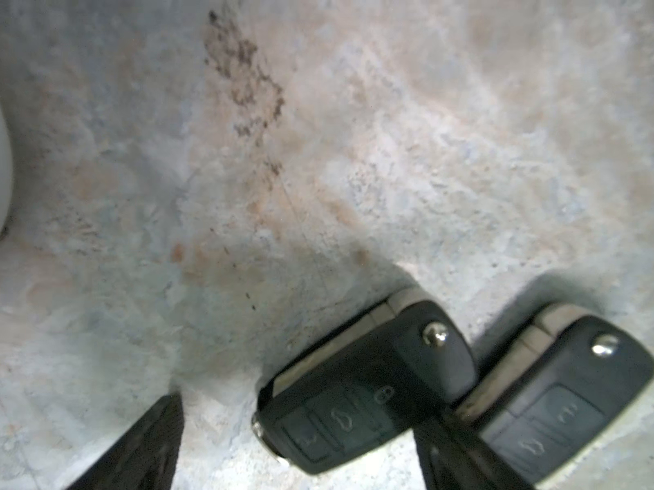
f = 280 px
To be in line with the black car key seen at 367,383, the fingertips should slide 2 centimetres to the right.
